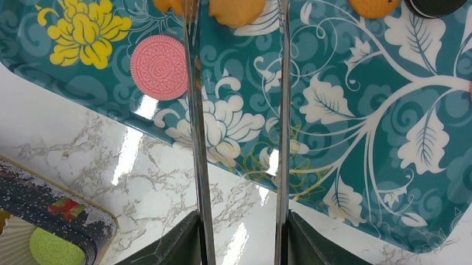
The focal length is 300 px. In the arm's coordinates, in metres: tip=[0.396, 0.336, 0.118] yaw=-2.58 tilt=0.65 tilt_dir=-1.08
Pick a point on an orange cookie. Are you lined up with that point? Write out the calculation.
Orange cookie: at (232, 4)
Spot straight below the gripper: (236, 175)
Offset right in the image ≈ -0.002 m
Offset up in the image ≈ 0.121 m
Image right, in the arm's axes = (cos(yaw), sin(yaw)) = (cos(-2.58), sin(-2.58)) = (-0.846, -0.533)
Image up, in the arm's axes = (-sin(yaw), cos(yaw)) = (0.533, -0.846)
Move = offset right × image right + offset up × image up = -0.002 × (-0.846, -0.533) + 0.121 × (0.533, -0.846) = (0.066, -0.101) m
Goal = tip + move = (0.396, 0.336) + (0.066, -0.101) = (0.462, 0.235) m
Length of the move = √(0.066² + (-0.101)²) = 0.121 m
Lined up (within 0.02 m)? 0.121 ≥ 0.02, so no
